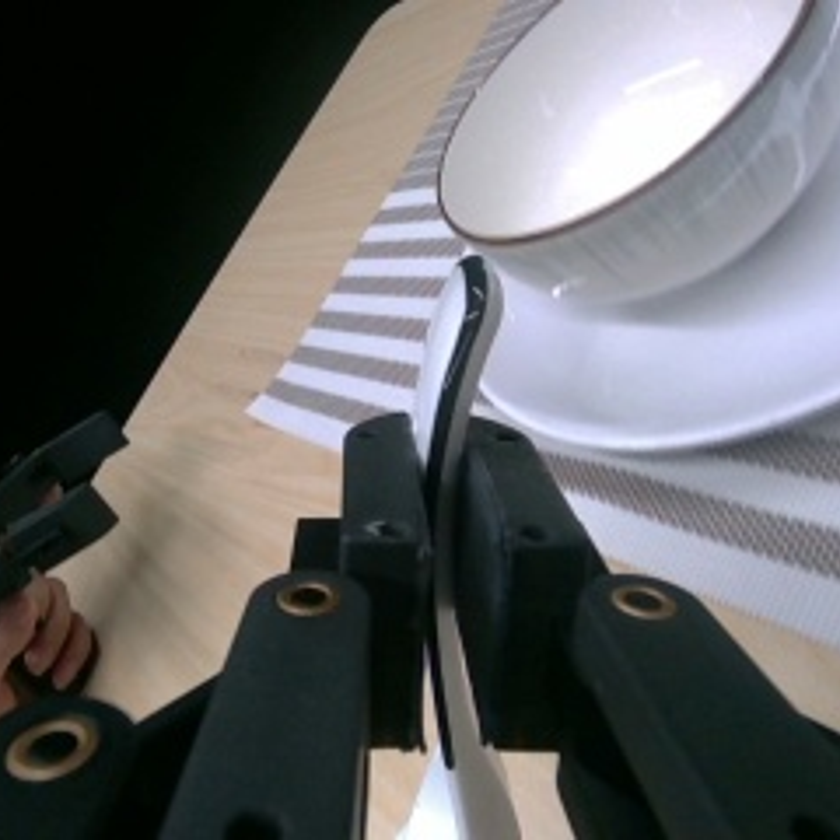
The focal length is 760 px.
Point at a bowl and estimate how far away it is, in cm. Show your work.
Position in the image: (642, 120)
Edges: (446, 152), (820, 152)
Size in pixels = 820 − 446 = 374 px
Actual size ≈ 10.9 cm
Distance from the camera = focal length × actual size ÷ size in pixels = 760 × 10.9 ÷ 374 = 22.1 cm
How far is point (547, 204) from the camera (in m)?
0.25
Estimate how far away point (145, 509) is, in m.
0.46
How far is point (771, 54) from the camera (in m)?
0.18
